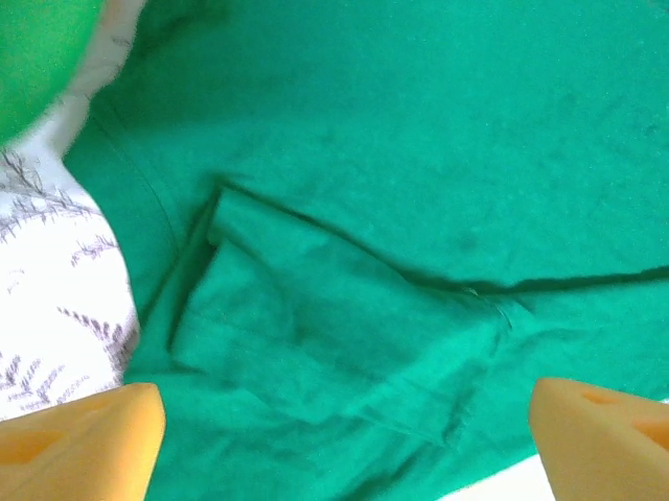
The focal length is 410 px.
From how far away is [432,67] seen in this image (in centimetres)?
22.4

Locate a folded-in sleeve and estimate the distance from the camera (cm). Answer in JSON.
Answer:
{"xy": [314, 334], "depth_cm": 18.7}

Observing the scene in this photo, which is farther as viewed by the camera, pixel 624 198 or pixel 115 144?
pixel 624 198

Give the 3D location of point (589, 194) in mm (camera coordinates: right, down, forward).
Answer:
(177, -40, 285)

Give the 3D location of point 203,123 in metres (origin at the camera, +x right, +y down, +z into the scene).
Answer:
(-0.057, -0.054, 0.170)

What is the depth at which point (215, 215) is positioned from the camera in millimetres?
172

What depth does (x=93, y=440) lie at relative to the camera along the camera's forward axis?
0.070 metres

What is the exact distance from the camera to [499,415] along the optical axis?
248mm

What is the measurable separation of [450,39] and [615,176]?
17.1 centimetres

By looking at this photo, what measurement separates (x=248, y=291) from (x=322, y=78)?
0.350 feet

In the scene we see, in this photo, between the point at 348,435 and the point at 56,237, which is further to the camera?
the point at 348,435

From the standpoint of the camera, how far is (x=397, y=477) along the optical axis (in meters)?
0.214

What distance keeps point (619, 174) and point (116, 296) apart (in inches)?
13.29

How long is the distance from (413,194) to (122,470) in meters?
0.180

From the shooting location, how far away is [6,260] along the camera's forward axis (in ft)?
0.472

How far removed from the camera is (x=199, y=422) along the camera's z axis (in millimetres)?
171

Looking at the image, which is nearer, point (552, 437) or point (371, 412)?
point (552, 437)

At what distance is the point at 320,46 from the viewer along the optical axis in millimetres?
193
